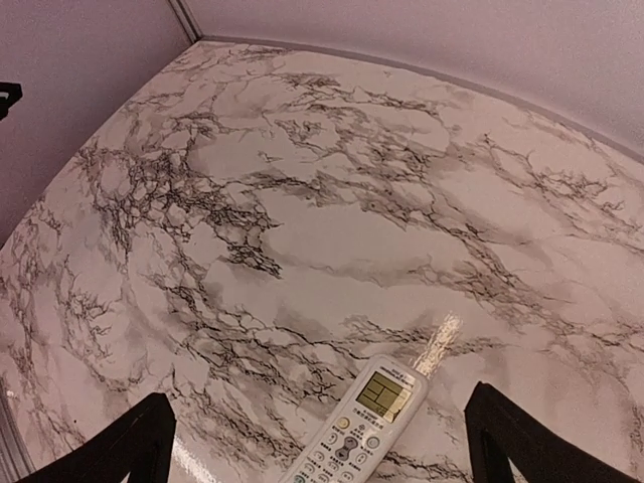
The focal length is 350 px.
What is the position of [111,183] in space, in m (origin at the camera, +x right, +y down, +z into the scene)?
(-0.310, -0.085, 0.464)

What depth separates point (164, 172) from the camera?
1.434 ft

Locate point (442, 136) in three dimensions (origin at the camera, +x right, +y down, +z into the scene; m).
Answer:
(0.140, -0.112, 0.349)

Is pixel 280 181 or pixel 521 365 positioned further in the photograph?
pixel 280 181

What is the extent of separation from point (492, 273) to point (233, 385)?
0.778ft

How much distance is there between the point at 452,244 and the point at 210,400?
0.819ft

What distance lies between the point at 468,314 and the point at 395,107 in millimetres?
258

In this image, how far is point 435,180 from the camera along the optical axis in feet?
1.06

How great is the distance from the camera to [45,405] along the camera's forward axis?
0.30 meters

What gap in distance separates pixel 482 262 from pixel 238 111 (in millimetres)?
374

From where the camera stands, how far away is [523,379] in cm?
21.5

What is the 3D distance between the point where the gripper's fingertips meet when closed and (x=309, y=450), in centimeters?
15.3

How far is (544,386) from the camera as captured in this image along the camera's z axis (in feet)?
0.68

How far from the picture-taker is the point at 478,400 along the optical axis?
9.0 cm

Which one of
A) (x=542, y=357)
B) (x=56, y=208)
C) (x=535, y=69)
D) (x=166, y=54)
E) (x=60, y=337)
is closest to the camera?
(x=542, y=357)

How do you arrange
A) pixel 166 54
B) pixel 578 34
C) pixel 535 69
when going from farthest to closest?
pixel 166 54 > pixel 535 69 > pixel 578 34

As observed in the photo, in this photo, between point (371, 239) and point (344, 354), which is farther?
point (371, 239)

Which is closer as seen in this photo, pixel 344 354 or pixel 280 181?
pixel 344 354

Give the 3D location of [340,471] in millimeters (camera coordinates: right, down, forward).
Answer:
(18, 158, 200)

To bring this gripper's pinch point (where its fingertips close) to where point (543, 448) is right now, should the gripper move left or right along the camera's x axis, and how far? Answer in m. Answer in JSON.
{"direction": "right", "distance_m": 0.049}

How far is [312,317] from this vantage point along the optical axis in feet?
0.94

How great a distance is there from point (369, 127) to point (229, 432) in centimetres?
34.2

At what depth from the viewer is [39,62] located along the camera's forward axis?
0.47 m

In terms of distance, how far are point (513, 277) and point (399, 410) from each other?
14.4 cm

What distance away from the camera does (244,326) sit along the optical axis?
0.30 m

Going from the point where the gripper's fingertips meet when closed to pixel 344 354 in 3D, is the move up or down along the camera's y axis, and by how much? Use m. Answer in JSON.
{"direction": "down", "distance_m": 0.040}

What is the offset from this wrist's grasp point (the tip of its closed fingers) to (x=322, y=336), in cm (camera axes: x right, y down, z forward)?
(0.5, 2.8, 18.2)
